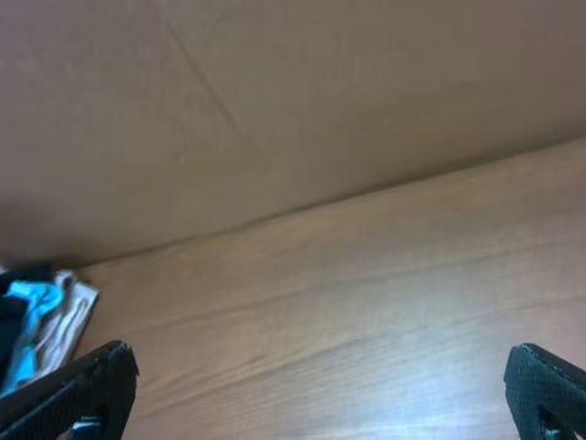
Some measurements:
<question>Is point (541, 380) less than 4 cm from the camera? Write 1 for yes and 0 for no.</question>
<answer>0</answer>
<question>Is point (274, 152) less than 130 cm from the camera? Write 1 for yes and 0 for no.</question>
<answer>1</answer>
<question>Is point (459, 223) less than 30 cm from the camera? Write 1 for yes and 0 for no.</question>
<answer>0</answer>
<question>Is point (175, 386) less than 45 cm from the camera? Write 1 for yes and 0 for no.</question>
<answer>0</answer>
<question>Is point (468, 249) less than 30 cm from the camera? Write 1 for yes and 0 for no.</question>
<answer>0</answer>
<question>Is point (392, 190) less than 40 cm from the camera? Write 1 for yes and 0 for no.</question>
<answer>0</answer>
